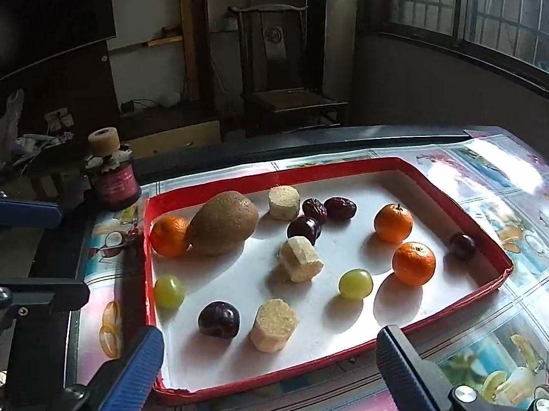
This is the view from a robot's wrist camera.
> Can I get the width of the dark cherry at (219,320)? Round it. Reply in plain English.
Maybe 3 cm.
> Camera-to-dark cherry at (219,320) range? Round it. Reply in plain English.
Approximately 19 cm.
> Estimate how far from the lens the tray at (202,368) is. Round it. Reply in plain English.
That's 19 cm.
